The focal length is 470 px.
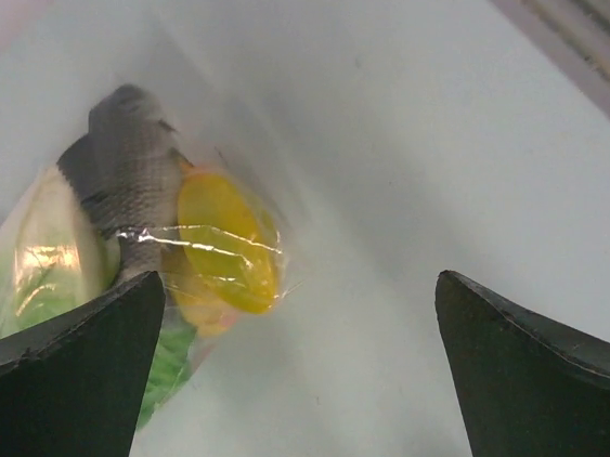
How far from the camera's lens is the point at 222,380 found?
0.362 m

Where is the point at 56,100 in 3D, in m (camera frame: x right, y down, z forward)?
(-0.265, -0.137, 0.492)

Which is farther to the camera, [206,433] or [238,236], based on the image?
[206,433]

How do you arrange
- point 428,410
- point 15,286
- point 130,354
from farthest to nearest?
point 428,410 → point 15,286 → point 130,354

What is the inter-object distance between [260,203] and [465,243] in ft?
0.527

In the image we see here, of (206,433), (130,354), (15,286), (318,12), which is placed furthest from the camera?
(318,12)

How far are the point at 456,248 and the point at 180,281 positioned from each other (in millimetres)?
185

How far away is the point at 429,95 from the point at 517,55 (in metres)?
0.066

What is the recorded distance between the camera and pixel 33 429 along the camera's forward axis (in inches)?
3.02

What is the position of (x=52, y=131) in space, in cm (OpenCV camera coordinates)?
(-26.5, -10.2, 48.4)

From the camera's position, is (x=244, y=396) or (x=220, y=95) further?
(x=220, y=95)

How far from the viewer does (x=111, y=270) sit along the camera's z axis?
26.0 cm

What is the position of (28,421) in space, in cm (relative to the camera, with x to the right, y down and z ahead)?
(-4.6, 3.2, 7.6)

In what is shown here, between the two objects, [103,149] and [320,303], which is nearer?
[103,149]

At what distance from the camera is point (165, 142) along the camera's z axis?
291 millimetres

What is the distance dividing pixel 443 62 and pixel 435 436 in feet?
0.872

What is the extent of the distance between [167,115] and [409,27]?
0.744 ft

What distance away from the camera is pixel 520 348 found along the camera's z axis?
93 mm

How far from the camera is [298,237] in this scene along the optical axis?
1.191ft

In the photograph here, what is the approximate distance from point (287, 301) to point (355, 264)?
6.0cm

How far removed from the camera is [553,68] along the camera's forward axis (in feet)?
1.059

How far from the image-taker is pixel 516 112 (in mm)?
325

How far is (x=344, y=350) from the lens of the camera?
334 mm
